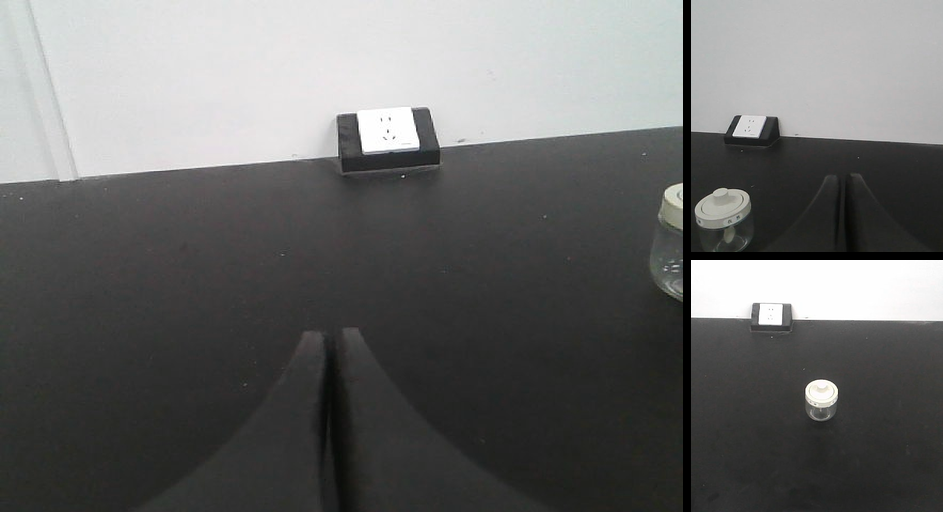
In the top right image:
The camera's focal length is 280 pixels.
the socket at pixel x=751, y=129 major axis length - 0.159 metres
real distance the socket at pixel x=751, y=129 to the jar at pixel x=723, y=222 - 0.497 metres
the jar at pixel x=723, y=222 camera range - 0.411 metres
